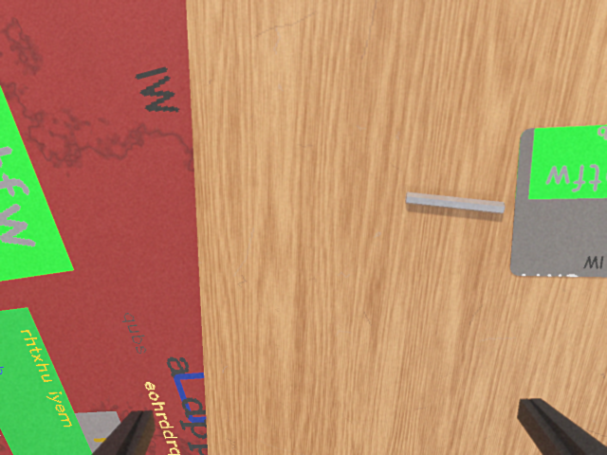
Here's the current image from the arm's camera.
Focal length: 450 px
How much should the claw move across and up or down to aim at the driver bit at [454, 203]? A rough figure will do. Lining the jaws up with the driver bit at [454, 203] requires a translation of 47 mm to the right and 40 mm up.
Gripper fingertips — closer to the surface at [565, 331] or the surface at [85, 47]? Weighing the surface at [565, 331] against the surface at [85, 47], the one closer to the hand is the surface at [565, 331].
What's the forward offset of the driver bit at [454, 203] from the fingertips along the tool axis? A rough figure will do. Counting only the direction the gripper points, the driver bit at [454, 203] is ahead of the jaw tips by 59 mm.
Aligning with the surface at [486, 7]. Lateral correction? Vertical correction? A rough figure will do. Centering the claw on the surface at [486, 7] means moving it 51 mm to the right and 104 mm up.
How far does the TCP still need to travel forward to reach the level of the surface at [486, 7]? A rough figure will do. The forward distance from the fingertips along the approach axis to the surface at [486, 7] is 59 mm.
